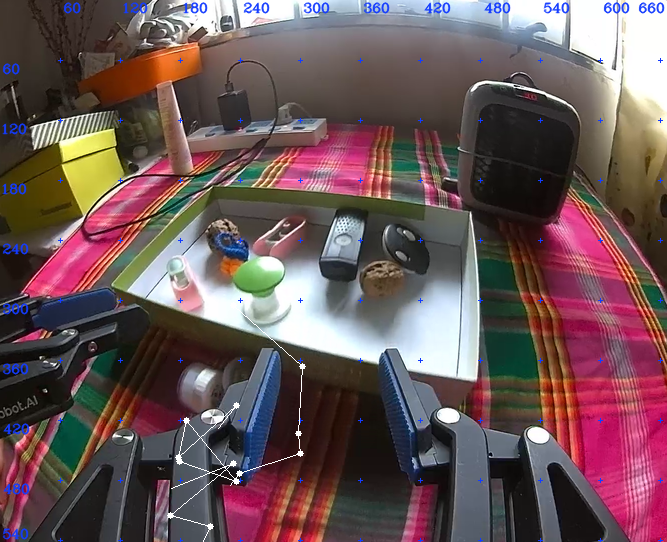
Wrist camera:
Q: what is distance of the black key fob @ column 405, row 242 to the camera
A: 22.6 cm
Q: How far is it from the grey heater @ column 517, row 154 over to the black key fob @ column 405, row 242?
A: 14.0 cm
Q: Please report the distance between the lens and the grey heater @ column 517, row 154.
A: 22.8 cm
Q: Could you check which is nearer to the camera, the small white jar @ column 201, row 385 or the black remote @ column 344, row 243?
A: the small white jar
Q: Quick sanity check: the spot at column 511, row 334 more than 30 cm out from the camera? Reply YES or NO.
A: NO
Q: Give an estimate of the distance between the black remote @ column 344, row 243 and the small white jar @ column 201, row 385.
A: 13.5 cm
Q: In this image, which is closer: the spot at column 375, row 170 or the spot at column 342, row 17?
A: the spot at column 375, row 170
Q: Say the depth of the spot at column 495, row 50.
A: 41.5 cm
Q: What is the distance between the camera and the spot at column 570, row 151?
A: 20.2 cm
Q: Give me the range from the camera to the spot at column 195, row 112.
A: 60.7 cm
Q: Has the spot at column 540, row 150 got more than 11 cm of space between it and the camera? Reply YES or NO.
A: YES
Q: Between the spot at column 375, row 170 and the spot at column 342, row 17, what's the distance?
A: 38.4 cm
